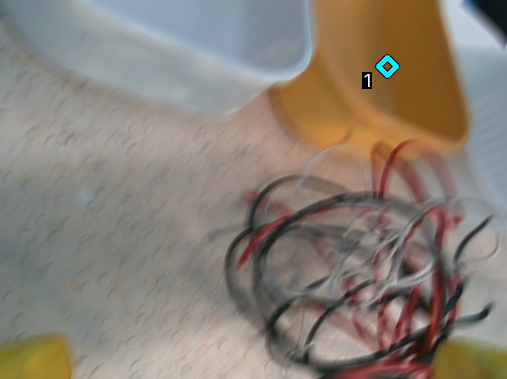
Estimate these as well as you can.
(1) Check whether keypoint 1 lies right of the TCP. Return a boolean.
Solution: True
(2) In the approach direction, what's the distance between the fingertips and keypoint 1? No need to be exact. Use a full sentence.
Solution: In the gripper's forward direction, the gap from the tips to keypoint 1 measures 13 in.
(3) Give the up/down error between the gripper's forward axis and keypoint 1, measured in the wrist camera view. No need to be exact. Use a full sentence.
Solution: In the eye-in-hand camera, the up/down gap between the gripper's aim and keypoint 1 is 2 in up.
